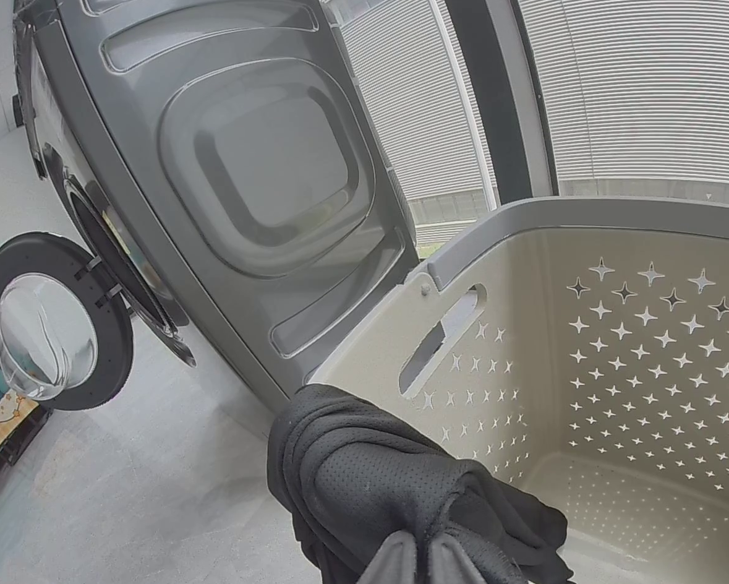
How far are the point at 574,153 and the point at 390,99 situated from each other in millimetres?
435

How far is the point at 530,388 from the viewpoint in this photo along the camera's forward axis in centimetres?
30.6

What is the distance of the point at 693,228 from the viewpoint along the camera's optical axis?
0.518 feet

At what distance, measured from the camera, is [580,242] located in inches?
8.97

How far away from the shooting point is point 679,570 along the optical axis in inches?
6.16

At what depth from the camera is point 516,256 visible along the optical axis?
256 millimetres

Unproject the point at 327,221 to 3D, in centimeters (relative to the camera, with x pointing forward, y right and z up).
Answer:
(45.3, -5.1, 9.7)

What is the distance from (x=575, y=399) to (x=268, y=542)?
1.751 feet

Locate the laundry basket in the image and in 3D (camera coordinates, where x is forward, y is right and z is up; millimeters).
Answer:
(686, 360), at (190, 275, -44)

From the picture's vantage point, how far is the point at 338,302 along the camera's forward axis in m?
0.470

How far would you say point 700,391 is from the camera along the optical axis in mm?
185

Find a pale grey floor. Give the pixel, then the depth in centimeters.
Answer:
(153,494), 67.5 centimeters

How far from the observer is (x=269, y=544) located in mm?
435

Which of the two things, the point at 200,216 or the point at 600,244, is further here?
the point at 200,216

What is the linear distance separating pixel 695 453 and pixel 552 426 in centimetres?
17.8

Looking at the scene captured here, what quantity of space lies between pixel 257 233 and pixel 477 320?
0.886ft

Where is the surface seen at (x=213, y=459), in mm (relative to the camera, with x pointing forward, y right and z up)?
(694, -386, -390)

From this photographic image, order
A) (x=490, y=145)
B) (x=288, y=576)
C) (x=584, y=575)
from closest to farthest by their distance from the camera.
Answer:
(x=584, y=575), (x=288, y=576), (x=490, y=145)

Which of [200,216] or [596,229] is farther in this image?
[200,216]
